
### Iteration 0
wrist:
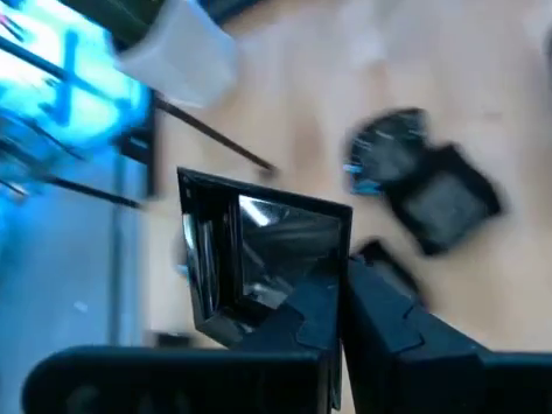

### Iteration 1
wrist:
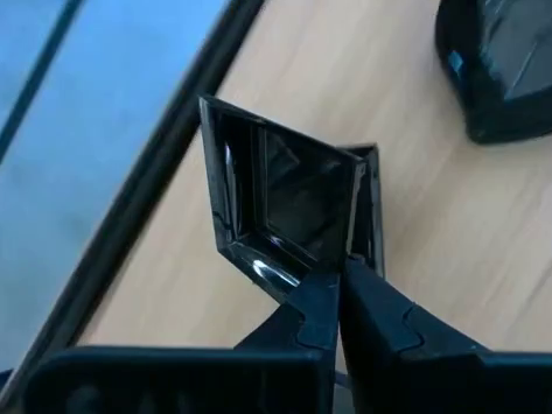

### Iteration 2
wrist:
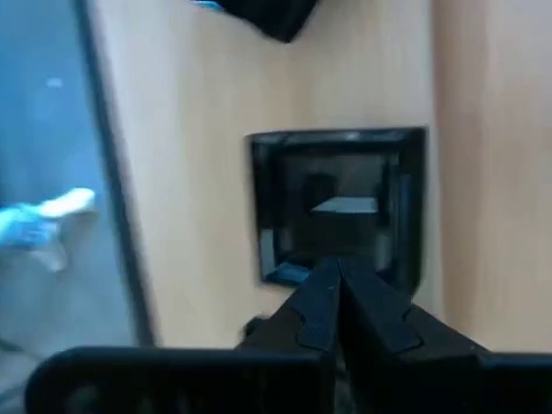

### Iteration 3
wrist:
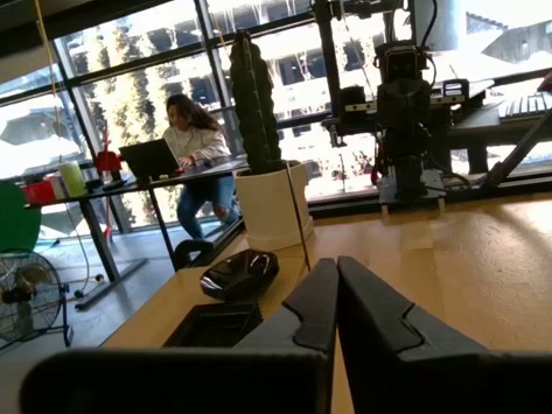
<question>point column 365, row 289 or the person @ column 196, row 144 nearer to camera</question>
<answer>Point column 365, row 289</answer>
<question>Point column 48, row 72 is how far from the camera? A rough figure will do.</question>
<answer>About 346 cm</answer>
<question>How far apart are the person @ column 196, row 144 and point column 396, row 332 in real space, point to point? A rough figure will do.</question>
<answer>About 264 cm</answer>
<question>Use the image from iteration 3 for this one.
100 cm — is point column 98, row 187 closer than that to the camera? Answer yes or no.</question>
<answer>No</answer>
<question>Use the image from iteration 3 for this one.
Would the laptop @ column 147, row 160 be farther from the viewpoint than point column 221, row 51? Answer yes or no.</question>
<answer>No</answer>
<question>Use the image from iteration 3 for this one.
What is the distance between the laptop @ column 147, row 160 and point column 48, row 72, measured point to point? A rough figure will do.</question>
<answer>About 204 cm</answer>
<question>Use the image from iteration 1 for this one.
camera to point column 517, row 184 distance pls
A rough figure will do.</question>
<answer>About 18 cm</answer>
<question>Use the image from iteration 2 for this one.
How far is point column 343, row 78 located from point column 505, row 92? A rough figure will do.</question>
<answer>About 8 cm</answer>
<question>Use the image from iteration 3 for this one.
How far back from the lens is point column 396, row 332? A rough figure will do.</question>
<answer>About 6 cm</answer>
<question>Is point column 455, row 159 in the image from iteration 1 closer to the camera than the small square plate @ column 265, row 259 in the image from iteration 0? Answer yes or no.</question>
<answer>No</answer>
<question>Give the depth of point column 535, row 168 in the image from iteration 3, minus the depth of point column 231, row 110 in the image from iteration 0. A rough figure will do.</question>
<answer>14 cm</answer>
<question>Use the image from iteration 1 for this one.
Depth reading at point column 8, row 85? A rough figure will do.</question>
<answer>About 112 cm</answer>
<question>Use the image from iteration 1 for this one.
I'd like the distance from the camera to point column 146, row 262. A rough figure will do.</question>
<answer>About 24 cm</answer>
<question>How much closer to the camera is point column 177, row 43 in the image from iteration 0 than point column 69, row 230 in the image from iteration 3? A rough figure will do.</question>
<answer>311 cm</answer>
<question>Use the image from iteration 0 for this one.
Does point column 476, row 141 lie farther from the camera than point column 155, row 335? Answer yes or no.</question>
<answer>No</answer>
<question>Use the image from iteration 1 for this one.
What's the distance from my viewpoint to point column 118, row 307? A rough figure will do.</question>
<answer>About 25 cm</answer>
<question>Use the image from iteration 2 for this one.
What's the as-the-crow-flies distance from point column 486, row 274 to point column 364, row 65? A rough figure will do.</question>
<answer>About 12 cm</answer>
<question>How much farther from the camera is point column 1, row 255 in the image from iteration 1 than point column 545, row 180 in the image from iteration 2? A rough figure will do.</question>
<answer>90 cm</answer>
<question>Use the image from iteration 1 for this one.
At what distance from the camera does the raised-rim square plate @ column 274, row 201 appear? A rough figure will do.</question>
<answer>About 13 cm</answer>
